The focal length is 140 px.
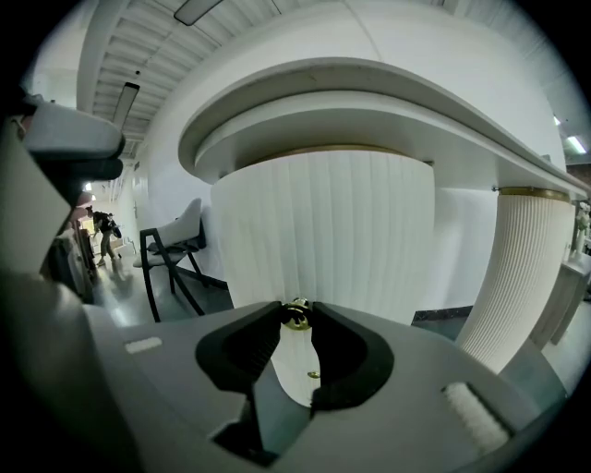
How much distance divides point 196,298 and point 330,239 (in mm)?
1321

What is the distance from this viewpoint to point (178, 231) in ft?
2.197

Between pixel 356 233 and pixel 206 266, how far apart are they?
1372mm

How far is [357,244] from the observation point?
99 millimetres

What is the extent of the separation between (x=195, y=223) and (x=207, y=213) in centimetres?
17.8

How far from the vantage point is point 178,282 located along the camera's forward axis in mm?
668

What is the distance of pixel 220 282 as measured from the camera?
1.073 metres

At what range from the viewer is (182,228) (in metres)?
0.692

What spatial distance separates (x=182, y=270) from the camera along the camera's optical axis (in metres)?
1.276

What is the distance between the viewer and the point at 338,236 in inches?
3.92

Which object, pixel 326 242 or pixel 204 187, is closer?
pixel 326 242

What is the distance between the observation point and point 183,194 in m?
1.056

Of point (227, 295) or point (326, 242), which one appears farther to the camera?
point (227, 295)

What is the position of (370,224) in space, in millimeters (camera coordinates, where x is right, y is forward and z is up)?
(54, 97, 8)

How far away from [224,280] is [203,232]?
0.434 metres

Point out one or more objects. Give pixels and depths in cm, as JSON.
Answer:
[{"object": "small brass knob", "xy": [296, 313], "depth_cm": 9.7}]

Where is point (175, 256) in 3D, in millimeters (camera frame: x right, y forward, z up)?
(-794, 729, -138)
